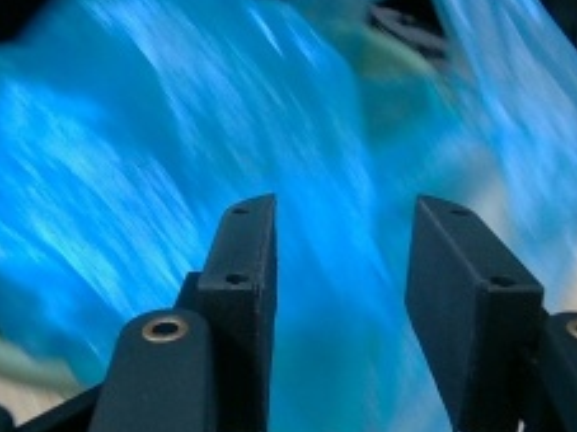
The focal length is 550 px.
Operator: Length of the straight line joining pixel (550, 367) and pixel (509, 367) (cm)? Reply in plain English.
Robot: My estimate is 1.1 cm.
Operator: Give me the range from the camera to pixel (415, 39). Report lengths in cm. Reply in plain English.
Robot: 177.7 cm or so.
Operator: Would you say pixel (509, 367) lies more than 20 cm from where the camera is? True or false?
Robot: False
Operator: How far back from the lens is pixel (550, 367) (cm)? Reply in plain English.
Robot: 6.8 cm, roughly.
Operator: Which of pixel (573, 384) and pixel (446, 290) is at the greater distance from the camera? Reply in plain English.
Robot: It would be pixel (446, 290).
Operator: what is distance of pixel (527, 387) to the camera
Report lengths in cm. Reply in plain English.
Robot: 7.4 cm or so.
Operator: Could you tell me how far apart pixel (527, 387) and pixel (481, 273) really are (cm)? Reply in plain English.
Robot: It comes to 1.6 cm.
